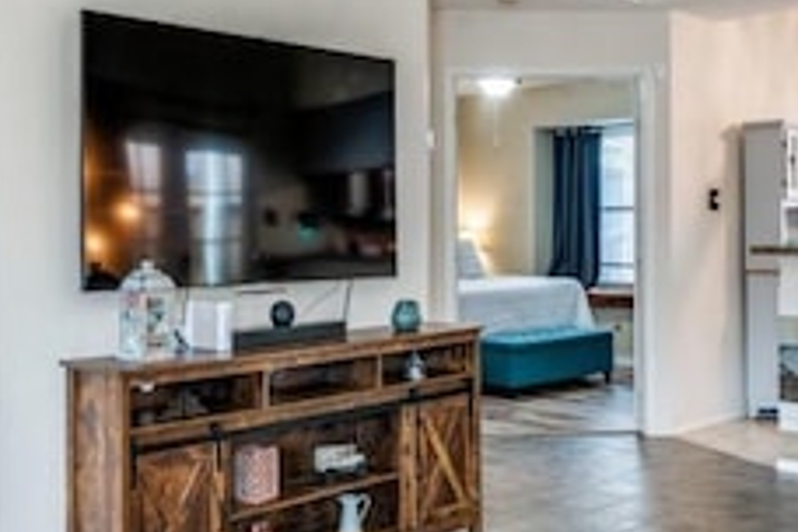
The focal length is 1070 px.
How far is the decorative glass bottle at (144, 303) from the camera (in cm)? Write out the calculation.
Endpoints: (148, 258), (149, 359)
Actual size ≈ 32.5 cm
Size in the image = sqrt((149 - 148)^2 + (359 - 258)^2) = 101 px
Distance = focal length * actual size / size in the image = 1070 * 32.5 / 101 = 344.3 cm
